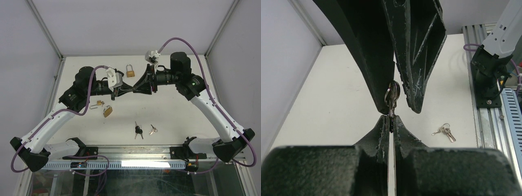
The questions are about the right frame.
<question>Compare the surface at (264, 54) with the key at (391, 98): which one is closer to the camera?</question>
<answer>The key at (391, 98).</answer>
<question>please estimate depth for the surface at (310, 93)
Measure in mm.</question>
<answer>About 689 mm.</answer>
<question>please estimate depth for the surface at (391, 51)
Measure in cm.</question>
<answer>About 14.6 cm.</answer>
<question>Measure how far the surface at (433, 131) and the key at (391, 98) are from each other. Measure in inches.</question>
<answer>About 15.0 in.</answer>
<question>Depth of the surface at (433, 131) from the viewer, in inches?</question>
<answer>About 19.2 in.</answer>
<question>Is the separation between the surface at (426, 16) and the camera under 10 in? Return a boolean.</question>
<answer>True</answer>
